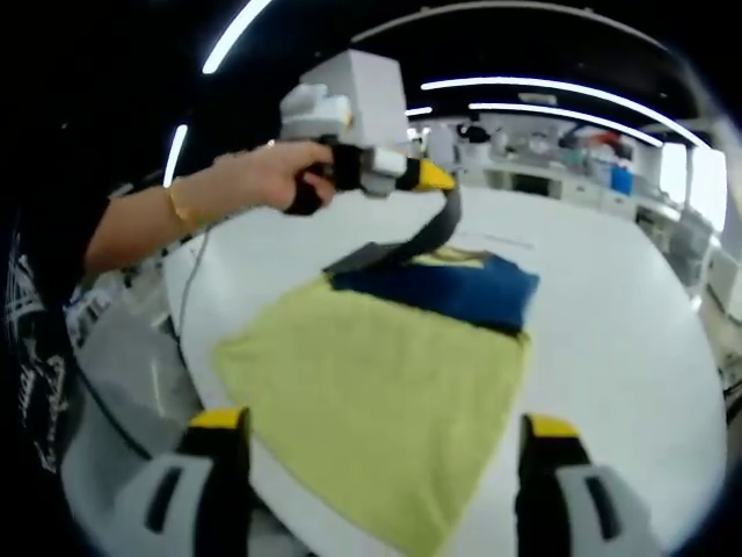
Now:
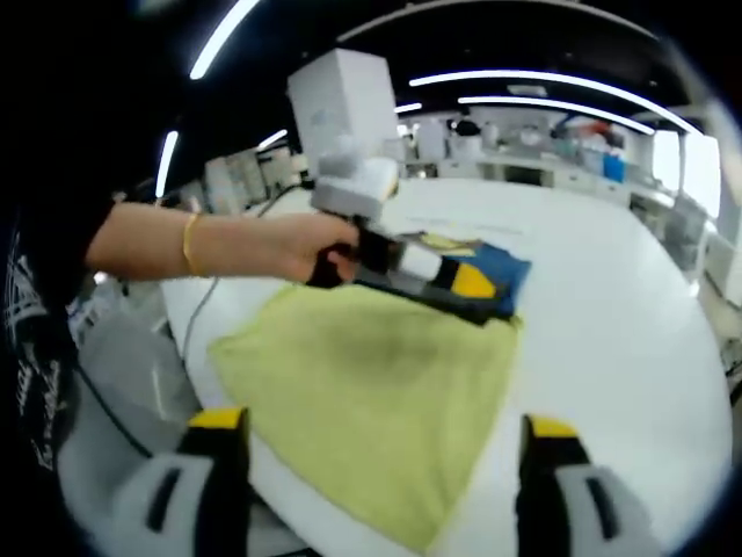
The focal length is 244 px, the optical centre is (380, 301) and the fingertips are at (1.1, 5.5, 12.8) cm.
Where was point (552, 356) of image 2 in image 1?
[557, 373]
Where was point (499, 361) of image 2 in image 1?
[505, 376]
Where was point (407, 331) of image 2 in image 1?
[412, 341]
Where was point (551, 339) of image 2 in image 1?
[556, 355]
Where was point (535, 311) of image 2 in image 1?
[541, 326]
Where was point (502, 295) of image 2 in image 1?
[509, 308]
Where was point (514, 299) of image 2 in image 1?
[521, 314]
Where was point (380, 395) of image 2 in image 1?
[384, 404]
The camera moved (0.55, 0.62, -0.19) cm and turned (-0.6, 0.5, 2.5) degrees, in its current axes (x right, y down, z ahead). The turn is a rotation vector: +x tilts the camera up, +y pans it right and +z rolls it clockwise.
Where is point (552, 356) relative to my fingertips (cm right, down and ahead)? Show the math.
In image 1: (557, 373)
Lens distortion: too large to triangulate
Depth ≈ 19.7 cm
Right of the camera ≈ 17.3 cm
Down from the camera ≈ 5.5 cm
Offset = (right, down, depth) - fingertips = (17.3, 5.5, 19.7) - (1.1, 5.5, 12.8) = (16.2, 0.0, 6.9) cm
Is that point where the fingertips would close? no
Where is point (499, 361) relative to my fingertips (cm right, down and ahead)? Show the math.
In image 1: (505, 376)
Lens distortion: too large to triangulate
Depth ≈ 21.0 cm
Right of the camera ≈ 11.4 cm
Down from the camera ≈ 5.7 cm
Offset = (right, down, depth) - fingertips = (11.4, 5.7, 21.0) - (1.1, 5.5, 12.8) = (10.3, 0.2, 8.2) cm
Is that point where the fingertips would close? no
